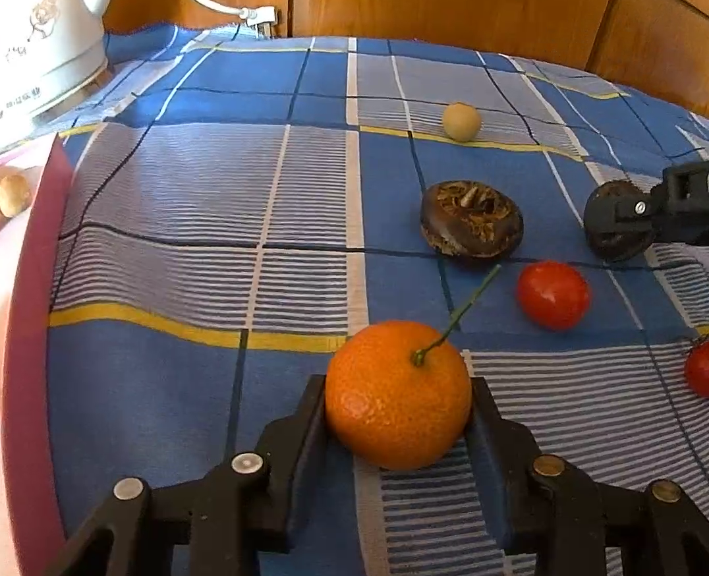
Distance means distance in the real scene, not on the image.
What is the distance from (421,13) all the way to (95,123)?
35.6 cm

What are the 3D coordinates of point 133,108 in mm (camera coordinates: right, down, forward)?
(-164, -128, 242)

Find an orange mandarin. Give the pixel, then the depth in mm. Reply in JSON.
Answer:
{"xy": [398, 393], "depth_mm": 96}

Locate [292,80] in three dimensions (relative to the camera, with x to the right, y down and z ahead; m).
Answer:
(-0.051, -0.160, 0.283)

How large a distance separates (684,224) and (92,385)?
0.735 ft

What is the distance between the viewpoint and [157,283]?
0.146m

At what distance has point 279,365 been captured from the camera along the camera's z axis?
5.21 inches

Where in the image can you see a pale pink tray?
(30, 323)

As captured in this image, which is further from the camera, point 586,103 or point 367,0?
point 367,0

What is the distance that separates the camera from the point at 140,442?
105 millimetres

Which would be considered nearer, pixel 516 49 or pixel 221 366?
pixel 221 366

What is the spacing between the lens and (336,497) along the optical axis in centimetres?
10.4

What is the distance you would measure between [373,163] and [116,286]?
0.147 m

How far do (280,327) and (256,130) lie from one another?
145mm

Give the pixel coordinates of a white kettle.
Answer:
(27,39)

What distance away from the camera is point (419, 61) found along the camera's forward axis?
1.098ft

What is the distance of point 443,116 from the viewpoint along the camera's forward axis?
0.241 metres

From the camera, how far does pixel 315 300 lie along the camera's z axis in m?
0.153

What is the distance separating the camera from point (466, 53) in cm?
36.2

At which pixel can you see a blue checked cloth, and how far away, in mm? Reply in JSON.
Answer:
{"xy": [201, 191], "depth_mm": 189}

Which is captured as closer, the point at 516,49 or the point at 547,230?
the point at 547,230
